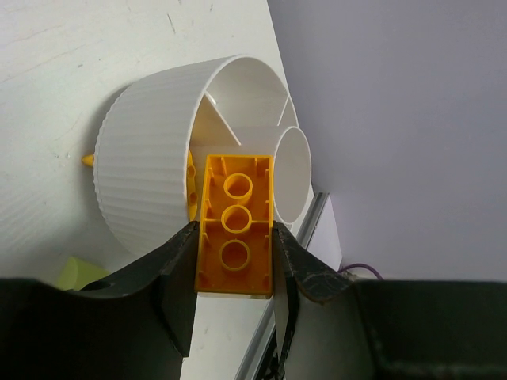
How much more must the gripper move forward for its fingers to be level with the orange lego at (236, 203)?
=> Approx. 7 mm
